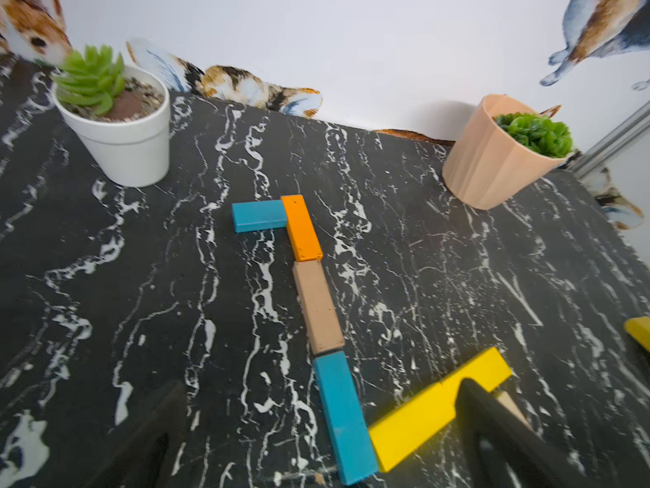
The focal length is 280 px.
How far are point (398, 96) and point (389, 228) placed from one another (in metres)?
0.248

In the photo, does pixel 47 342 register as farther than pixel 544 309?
No

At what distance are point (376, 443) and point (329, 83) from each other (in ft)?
1.523

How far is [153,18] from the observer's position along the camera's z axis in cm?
36.3

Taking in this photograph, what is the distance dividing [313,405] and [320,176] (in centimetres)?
27.3

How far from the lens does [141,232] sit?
0.286 meters

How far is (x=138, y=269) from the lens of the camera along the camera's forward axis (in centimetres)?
26.7

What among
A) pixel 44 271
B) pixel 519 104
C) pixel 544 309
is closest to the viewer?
pixel 44 271

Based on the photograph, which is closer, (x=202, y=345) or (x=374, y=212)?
(x=202, y=345)

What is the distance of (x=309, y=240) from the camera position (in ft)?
1.059

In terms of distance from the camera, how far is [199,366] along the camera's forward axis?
241mm

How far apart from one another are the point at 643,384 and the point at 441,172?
378 millimetres

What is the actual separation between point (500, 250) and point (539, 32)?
1.062 feet

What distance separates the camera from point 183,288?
270 millimetres

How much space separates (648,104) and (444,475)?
2.498 ft

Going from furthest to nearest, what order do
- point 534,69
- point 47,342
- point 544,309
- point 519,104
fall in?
point 534,69
point 519,104
point 544,309
point 47,342

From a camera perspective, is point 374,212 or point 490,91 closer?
point 374,212

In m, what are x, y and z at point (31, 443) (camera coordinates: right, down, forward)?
(-0.199, 0.127, 0.190)

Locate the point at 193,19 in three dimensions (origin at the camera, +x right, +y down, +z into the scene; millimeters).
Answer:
(-179, -286, 369)

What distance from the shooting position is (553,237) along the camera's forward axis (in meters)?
0.489

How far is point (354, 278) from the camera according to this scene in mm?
330

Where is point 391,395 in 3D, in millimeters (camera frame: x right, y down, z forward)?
(64, 137, 275)

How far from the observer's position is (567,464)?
6.5 cm
